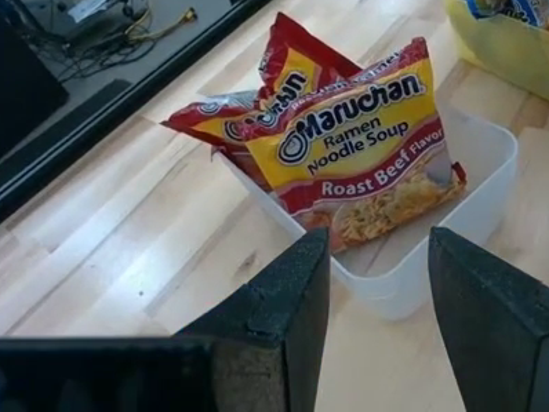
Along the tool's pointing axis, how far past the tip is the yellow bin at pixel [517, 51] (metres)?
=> About 0.265 m
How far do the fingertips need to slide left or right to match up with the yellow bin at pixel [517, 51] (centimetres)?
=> Right: 13.0 cm
